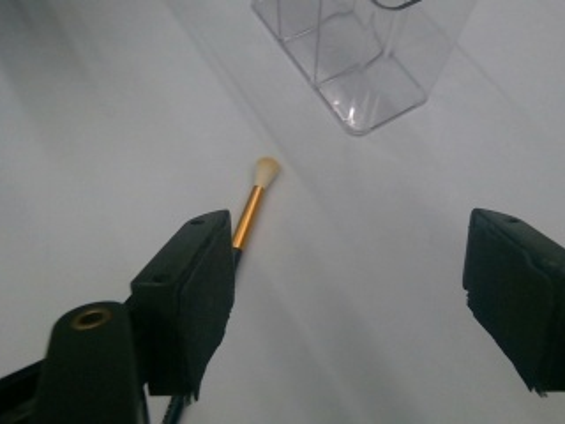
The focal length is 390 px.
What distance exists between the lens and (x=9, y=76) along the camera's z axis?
24.2cm

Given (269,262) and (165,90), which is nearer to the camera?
(269,262)

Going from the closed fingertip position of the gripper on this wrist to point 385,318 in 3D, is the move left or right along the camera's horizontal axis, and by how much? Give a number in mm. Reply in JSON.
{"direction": "right", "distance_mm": 31}

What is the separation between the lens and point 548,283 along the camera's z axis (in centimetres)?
6.5

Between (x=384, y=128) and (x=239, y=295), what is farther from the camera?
(x=384, y=128)

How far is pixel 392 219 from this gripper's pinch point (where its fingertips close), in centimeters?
9.8

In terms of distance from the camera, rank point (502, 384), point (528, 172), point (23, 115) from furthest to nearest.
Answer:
point (23, 115) → point (528, 172) → point (502, 384)

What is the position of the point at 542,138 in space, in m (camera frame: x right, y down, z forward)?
(0.158, -0.045, 0.218)

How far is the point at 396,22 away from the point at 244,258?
127 millimetres

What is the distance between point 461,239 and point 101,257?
184 mm

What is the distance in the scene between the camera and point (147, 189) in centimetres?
21.1

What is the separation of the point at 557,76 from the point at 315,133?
168mm

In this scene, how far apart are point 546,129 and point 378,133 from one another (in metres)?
0.10

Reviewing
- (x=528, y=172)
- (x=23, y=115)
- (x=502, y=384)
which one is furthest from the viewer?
(x=23, y=115)

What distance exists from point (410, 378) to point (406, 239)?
0.222 feet

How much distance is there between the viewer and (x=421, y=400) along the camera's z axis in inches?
6.60

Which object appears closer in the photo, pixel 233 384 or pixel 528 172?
pixel 233 384

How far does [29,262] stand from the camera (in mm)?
198

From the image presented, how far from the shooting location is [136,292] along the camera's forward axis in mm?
69

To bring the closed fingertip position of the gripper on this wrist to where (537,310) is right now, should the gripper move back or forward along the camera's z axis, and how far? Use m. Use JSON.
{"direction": "back", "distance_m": 0.043}

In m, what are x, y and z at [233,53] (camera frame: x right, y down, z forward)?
(-0.030, -0.100, 0.246)

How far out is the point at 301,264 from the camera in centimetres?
19.4

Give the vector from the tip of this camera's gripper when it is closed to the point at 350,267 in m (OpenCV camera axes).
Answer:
(0.016, 0.022, 0.081)

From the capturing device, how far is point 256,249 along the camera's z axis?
0.20 m

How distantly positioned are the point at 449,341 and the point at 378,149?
0.11 meters

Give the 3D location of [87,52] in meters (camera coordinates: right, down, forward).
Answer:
(-0.120, -0.099, 0.248)

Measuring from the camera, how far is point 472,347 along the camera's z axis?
17.5cm
